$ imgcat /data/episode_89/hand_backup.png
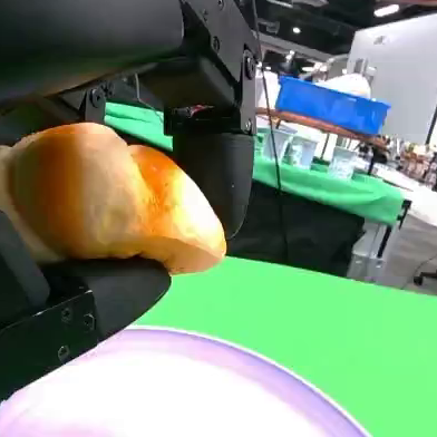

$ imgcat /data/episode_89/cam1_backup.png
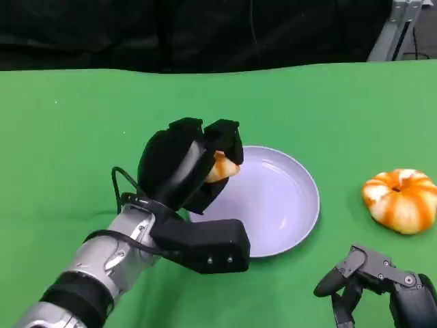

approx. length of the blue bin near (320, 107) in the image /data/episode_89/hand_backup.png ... 22.4 centimeters.
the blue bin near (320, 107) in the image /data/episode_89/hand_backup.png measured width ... 6.8 centimeters.
